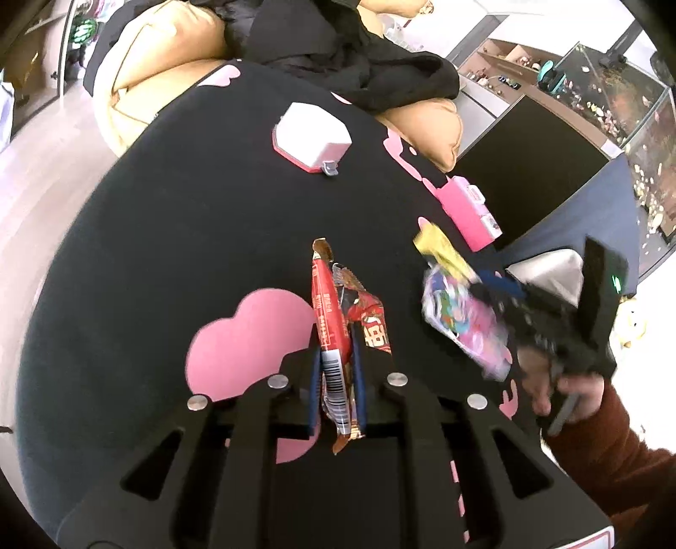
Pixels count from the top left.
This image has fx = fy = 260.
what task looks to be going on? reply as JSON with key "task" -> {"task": "picking up wrapped packets from a black surface with two grippers"}
Depth estimate for the small white-and-pink case seen at (x=313, y=135), please. Roughly is fine. -> Approx. 7 inches
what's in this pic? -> A wrist-camera view of a black gripper around a red snack packet, over a black surface with pink hearts, while a person's hand works another gripper at the right.
distance from camera to the spot at pixel (x=455, y=226)? Roughly is fine. -> Approx. 14 inches
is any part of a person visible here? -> Yes, a hand and sleeve.
Tell me if the packet seen at (x=461, y=321) is farther away than the point seen at (x=440, y=247). Reply YES or NO. -> NO
